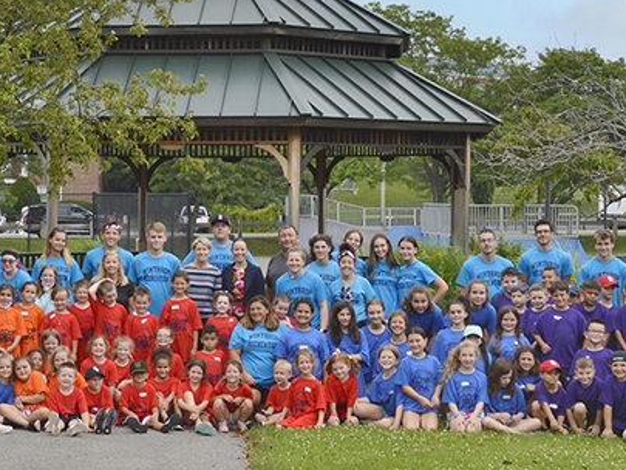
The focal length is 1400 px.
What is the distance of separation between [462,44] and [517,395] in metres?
50.9

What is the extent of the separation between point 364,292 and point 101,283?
108 inches

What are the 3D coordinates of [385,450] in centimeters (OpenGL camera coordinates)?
(63, -188, -1239)

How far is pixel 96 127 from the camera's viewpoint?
22.8m

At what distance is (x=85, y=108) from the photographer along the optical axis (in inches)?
872

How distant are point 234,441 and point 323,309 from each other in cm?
188

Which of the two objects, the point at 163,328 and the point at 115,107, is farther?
the point at 115,107

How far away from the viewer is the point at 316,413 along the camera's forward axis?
1389cm

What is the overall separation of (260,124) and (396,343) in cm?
1280

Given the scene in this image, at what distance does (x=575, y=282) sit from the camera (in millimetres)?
17882

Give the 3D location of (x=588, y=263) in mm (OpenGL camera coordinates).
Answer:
(3036, -312, -15779)

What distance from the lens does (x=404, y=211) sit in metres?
57.4

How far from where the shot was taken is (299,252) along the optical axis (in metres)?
14.5

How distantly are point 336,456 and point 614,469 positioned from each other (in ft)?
7.55

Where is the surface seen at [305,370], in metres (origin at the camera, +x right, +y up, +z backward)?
(-0.08, -1.32, -13.80)

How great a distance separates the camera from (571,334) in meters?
14.3

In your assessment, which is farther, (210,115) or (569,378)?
(210,115)

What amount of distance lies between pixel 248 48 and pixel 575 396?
16562mm

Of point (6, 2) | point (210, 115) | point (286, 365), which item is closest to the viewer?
point (286, 365)

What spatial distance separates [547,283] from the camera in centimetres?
1479

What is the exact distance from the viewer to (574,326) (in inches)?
565

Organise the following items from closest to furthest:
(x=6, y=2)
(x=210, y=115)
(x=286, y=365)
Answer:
(x=286, y=365)
(x=6, y=2)
(x=210, y=115)

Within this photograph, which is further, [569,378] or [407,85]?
[407,85]
